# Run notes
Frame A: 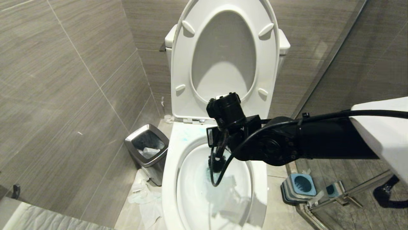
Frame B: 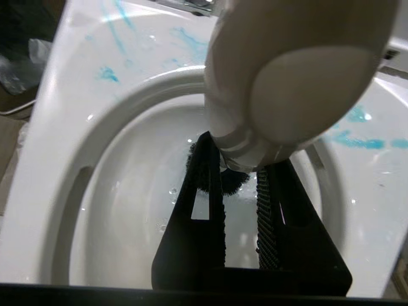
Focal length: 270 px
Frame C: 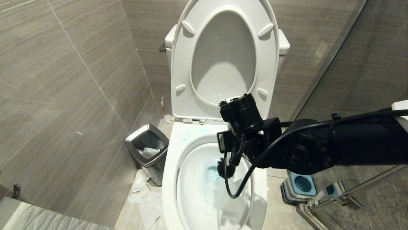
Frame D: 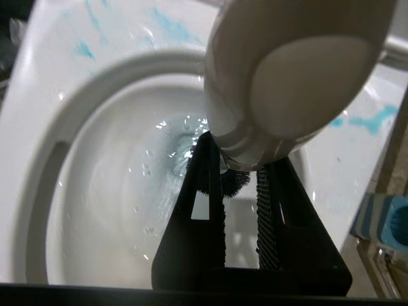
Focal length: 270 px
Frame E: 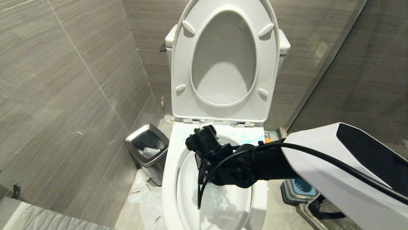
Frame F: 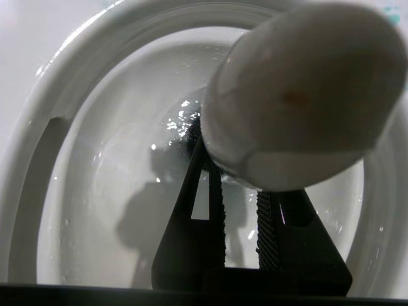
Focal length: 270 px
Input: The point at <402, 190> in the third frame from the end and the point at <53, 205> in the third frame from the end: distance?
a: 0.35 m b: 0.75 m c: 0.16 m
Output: b
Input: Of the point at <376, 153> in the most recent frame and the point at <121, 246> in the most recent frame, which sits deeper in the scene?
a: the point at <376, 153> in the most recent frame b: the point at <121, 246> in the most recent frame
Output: b
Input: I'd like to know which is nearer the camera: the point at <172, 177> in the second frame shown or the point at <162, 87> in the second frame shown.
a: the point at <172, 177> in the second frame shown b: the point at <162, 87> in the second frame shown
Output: b
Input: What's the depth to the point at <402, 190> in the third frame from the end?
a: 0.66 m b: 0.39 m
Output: a
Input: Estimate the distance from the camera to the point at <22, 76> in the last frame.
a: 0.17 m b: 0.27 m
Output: a
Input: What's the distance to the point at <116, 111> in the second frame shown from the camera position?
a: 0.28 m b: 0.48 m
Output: a
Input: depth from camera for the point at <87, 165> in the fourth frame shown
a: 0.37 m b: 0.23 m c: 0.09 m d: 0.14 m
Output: a
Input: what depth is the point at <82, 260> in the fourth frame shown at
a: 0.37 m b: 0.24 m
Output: a
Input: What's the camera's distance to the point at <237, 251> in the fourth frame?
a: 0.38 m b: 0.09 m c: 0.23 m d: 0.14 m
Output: a
